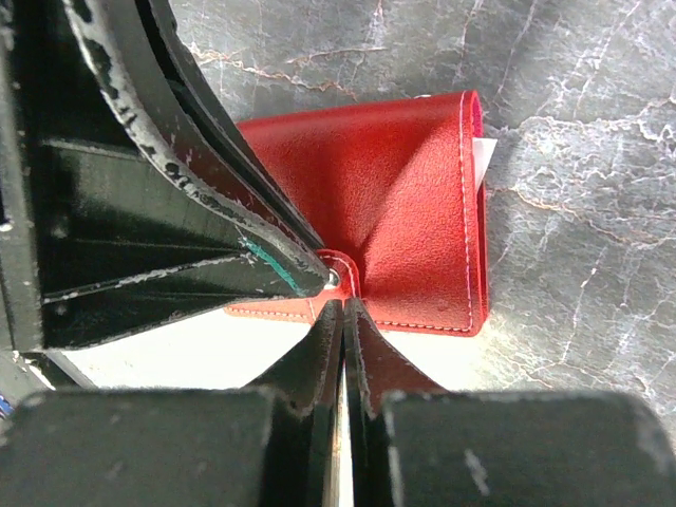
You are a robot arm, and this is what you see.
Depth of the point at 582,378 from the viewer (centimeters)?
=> 14.9
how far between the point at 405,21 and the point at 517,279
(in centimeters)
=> 8.9
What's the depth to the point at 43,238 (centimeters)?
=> 8.9
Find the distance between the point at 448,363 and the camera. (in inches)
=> 6.7
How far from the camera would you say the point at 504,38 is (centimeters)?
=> 12.9
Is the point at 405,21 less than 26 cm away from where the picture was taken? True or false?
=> true
